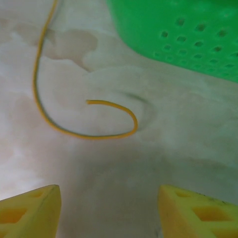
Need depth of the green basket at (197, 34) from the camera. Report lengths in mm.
75 millimeters
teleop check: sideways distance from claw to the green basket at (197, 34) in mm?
right: 34 millimeters
